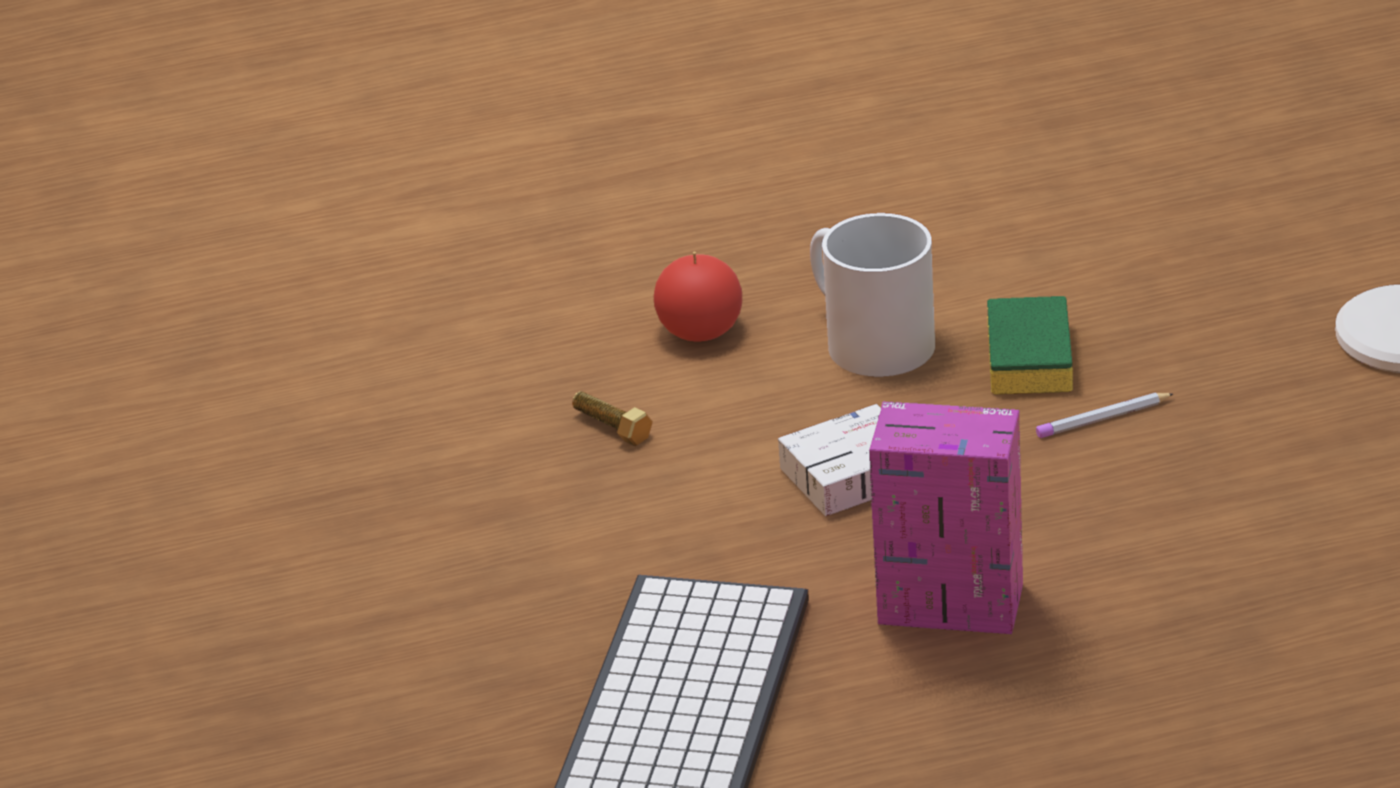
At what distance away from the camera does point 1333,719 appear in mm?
2476

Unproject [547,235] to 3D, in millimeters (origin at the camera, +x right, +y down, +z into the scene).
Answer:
(-132, -137, 3081)

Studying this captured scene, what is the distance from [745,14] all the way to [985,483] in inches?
39.11

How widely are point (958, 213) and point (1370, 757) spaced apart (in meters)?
0.782

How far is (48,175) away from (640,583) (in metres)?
0.874

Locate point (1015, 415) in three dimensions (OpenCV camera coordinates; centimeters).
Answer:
(22.5, 1.5, 253.3)

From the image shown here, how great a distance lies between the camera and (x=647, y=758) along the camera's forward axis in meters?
2.465

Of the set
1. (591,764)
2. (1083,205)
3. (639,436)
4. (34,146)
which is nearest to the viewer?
(591,764)

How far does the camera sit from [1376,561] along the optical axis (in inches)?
103.16

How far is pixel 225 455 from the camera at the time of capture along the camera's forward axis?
9.308 ft

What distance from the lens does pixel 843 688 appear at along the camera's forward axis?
100.03 inches

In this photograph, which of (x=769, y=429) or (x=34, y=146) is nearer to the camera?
(x=769, y=429)

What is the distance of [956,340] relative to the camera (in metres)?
2.902

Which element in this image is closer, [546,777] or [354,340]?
[546,777]

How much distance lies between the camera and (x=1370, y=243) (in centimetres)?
298.0

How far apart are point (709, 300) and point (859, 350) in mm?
130

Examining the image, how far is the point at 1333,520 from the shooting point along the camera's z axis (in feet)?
8.745

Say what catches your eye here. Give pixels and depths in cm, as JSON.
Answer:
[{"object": "box", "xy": [832, 460], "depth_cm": 272.3}, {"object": "keyboard", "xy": [686, 686], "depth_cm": 252.8}]
